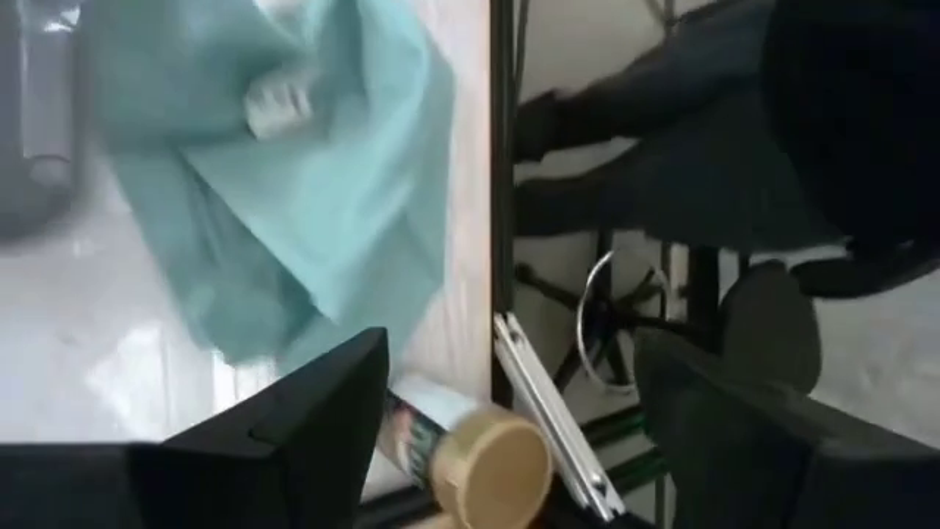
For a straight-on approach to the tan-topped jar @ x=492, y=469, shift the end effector 0.1 cm left and 11.6 cm down.
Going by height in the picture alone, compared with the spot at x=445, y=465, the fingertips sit higher.
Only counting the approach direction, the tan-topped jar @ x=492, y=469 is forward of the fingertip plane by 8.8 cm.
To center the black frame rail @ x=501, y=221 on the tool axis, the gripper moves 1.0 cm right and 3.4 cm down.
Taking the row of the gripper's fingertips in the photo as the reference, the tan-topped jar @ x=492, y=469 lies below it.
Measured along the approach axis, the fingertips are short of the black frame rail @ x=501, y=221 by 25.4 cm.
